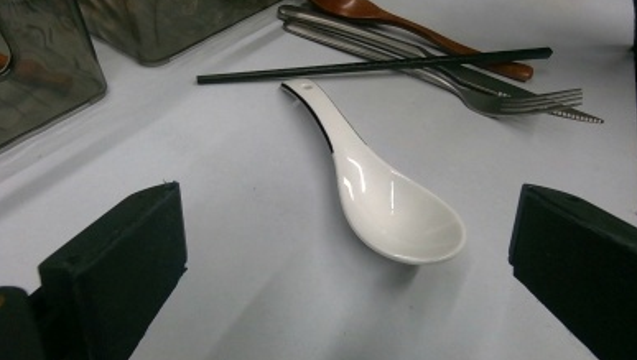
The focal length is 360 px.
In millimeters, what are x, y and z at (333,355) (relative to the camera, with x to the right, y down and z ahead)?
(5, 60, 122)

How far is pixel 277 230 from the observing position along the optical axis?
14.9cm

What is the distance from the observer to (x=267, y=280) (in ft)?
0.445

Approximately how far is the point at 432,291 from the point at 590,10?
1.243ft

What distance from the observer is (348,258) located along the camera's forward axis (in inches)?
5.74

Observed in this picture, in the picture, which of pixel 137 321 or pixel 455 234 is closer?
pixel 137 321

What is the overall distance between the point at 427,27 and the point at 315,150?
6.82 inches

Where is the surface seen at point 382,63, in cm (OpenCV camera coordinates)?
(4.1, -7.4, 22.6)

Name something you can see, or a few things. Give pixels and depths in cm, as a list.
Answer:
- steel fork (502, 101): 21.9 cm
- brown wooden spoon (354, 5): 26.1 cm
- glossy white ceramic soup spoon (382, 199): 15.3 cm
- black chopstick (374, 66): 22.5 cm

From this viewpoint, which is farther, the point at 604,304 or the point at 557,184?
the point at 557,184

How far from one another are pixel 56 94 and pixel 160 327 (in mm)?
121

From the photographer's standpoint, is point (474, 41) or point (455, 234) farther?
point (474, 41)

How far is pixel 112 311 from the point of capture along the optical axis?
65mm

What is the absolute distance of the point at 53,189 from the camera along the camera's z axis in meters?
0.147

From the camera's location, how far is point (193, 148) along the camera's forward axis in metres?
0.171

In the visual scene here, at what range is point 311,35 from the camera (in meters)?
0.245

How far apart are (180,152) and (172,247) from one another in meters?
0.097

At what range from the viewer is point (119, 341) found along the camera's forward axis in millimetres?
67
